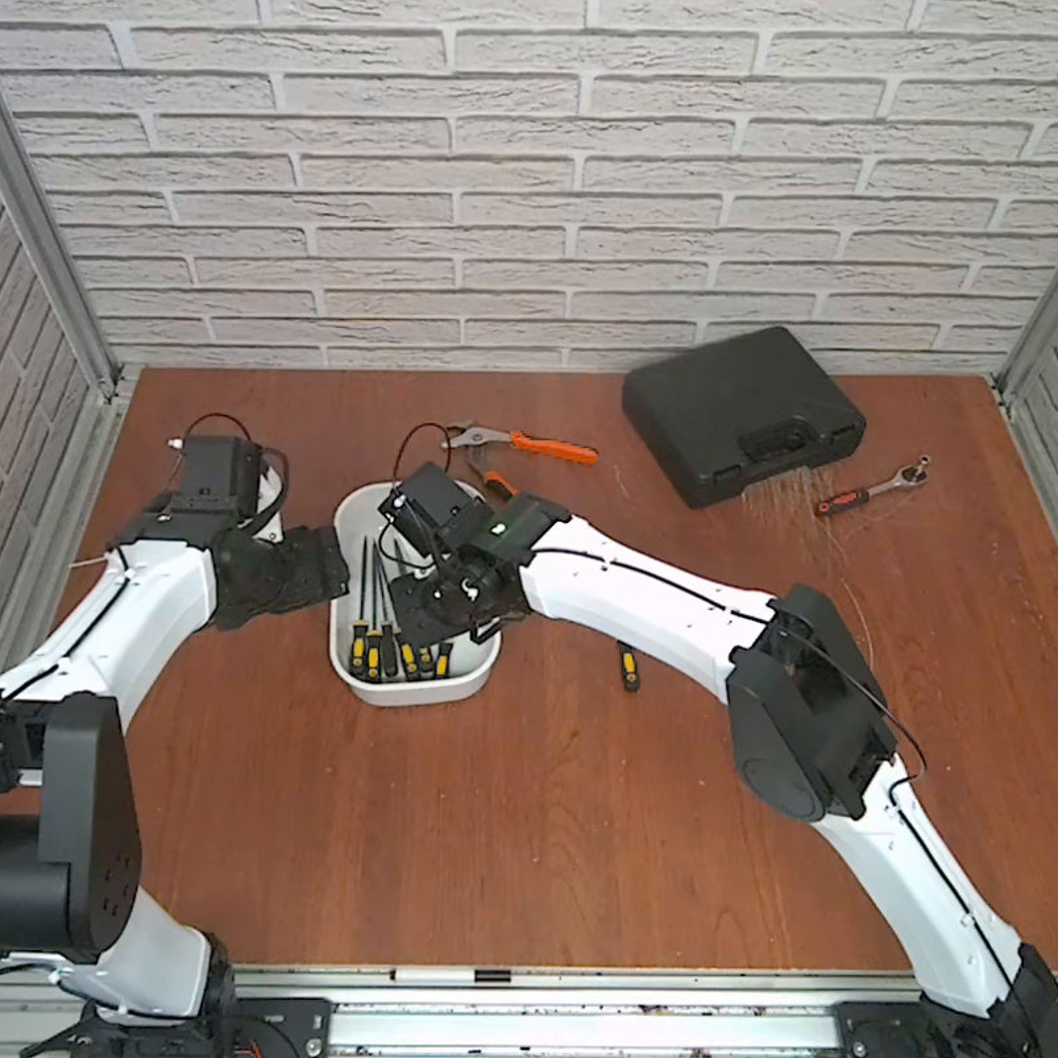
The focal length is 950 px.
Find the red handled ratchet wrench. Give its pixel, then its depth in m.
(917, 471), 1.113 m
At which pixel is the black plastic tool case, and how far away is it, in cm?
(721, 419), 113.2 cm
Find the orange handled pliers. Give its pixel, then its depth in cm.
(474, 434), 116.1 cm
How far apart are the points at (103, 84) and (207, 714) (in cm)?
64.2
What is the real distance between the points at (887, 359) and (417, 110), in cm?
68.5
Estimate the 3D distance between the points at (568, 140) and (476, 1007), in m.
0.833
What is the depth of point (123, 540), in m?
0.645
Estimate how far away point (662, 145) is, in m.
1.024
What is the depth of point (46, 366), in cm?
114.2
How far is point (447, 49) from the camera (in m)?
0.940
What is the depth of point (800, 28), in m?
0.921
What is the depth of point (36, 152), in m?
1.023
